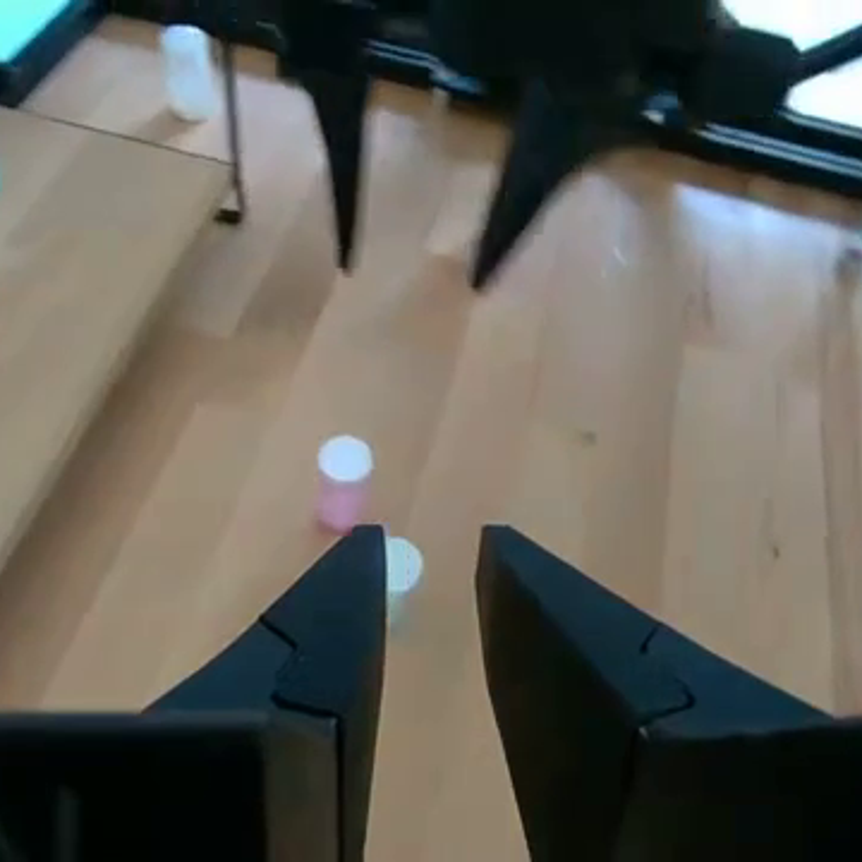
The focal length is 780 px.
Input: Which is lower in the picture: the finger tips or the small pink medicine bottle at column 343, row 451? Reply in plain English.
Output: In the picture, the finger tips appear lower than the small pink medicine bottle at column 343, row 451.
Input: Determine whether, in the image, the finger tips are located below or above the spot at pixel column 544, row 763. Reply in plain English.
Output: The finger tips appear above the spot at pixel column 544, row 763 in the image.
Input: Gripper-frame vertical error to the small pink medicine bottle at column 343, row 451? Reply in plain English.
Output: For the arm to point straight at the small pink medicine bottle at column 343, row 451, its up/down shift in the gripper frame is 3.2 inches down.
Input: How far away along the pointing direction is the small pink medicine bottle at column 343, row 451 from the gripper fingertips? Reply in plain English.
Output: Along where the gripper points, the separation between its tips and the small pink medicine bottle at column 343, row 451 is 10.3 inches.
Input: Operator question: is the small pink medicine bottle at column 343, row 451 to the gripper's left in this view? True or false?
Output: true
